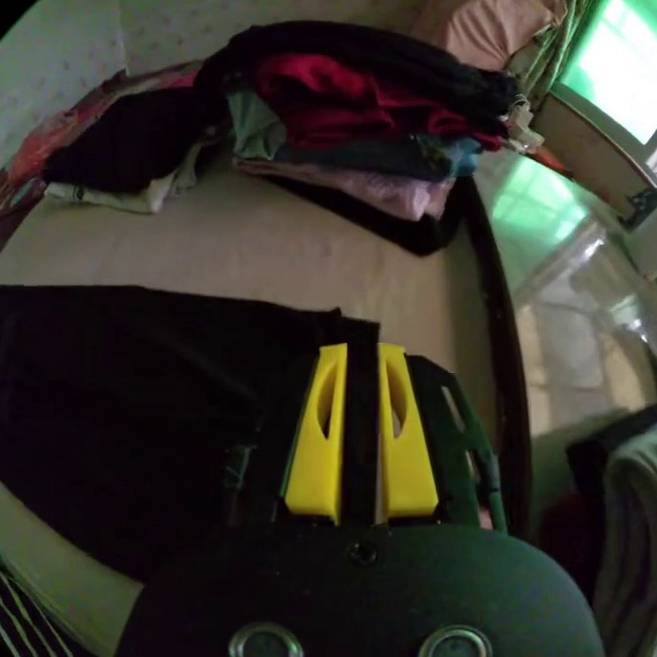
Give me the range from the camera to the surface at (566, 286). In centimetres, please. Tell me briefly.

I'd estimate 30.4 cm.

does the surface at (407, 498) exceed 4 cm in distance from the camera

Yes.

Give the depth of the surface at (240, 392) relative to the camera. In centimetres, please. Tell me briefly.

I'd say 27.3 cm.

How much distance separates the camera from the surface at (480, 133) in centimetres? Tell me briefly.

It's roughly 26.6 cm from the lens.

